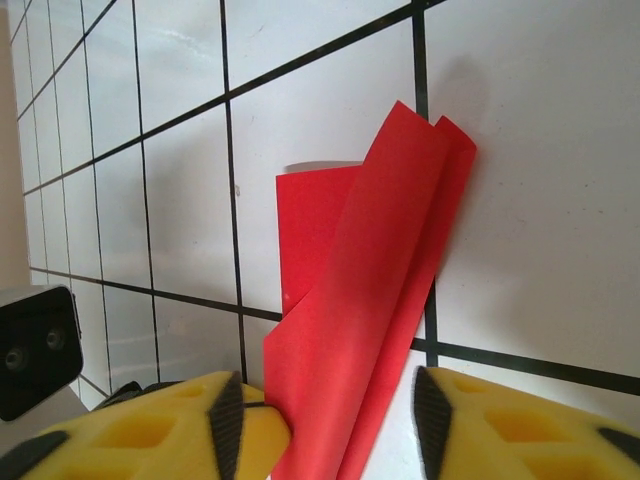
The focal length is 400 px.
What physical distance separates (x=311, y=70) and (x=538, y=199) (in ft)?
0.301

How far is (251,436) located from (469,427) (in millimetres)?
99

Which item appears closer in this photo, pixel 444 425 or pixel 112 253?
pixel 444 425

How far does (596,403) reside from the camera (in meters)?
0.090

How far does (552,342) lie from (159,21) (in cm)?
24.9

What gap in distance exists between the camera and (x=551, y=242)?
0.094m

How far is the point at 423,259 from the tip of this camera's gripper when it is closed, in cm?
4.6

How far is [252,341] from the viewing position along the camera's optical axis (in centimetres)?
18.3

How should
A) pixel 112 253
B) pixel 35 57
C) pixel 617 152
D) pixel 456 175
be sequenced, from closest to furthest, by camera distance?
pixel 617 152
pixel 456 175
pixel 112 253
pixel 35 57

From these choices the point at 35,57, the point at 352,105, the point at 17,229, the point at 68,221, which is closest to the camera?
the point at 352,105

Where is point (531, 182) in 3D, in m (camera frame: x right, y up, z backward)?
(0.052, 0.015, -0.096)

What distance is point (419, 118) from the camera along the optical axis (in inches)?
4.17

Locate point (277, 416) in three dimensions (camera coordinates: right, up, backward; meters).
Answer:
(-0.016, -0.066, -0.150)

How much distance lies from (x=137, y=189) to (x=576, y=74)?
250 millimetres

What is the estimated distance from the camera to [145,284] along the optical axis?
26.4 centimetres

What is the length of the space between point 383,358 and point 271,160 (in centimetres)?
9.0

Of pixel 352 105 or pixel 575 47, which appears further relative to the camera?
pixel 352 105

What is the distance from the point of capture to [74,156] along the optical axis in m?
0.358

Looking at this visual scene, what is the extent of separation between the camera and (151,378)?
268mm

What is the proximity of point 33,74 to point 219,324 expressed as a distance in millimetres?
437

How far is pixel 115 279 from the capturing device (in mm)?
303

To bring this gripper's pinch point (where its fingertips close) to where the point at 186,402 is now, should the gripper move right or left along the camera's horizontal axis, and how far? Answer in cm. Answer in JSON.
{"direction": "left", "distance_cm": 2.7}

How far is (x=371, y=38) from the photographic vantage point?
0.411ft

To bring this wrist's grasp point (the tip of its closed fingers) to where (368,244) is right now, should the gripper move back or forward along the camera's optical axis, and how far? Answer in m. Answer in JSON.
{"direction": "forward", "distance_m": 0.022}

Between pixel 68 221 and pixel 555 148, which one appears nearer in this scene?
pixel 555 148

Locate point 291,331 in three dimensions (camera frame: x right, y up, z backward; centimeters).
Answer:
(-1.1, -3.3, -15.0)

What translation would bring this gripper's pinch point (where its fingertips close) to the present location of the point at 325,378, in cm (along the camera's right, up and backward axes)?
(0.0, -1.0, -3.9)
